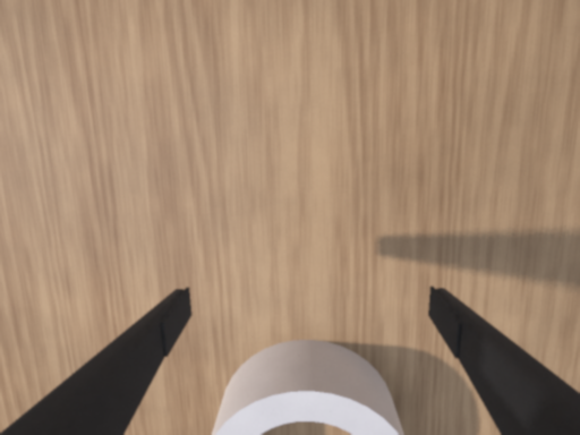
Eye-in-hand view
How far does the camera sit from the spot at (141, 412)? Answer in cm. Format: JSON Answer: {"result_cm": 24.8}
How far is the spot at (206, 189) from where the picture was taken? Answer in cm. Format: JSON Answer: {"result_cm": 21.6}
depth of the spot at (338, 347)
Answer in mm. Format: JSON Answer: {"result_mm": 231}
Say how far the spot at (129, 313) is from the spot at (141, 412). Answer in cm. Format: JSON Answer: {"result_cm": 6.9}
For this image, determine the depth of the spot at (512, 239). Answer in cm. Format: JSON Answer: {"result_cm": 21.6}
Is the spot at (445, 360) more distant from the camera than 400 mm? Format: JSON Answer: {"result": false}
